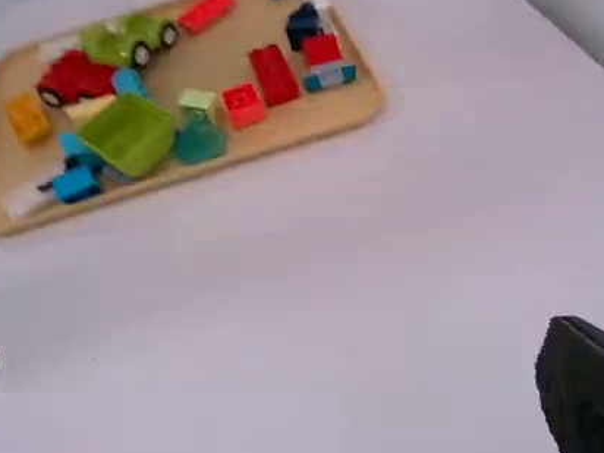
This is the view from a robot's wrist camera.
<question>If I tell a helper to swap the green toy car at pixel x=141, y=32 with the yellow block at pixel x=27, y=119, in which direction would they carry the green toy car at pixel x=141, y=32 across the image, left or right?
A) right B) left</question>
<answer>B</answer>
<question>If the green toy car at pixel x=141, y=32 tows the yellow block at pixel x=27, y=119 behind it, which way is the pair heading in the image, right or left?
A) right B) left</question>
<answer>A</answer>
<question>Rotating the picture 90 degrees counterclockwise, which would sit farther left, the green toy car at pixel x=141, y=32 or the yellow block at pixel x=27, y=119?
A) the yellow block B) the green toy car</question>
<answer>B</answer>
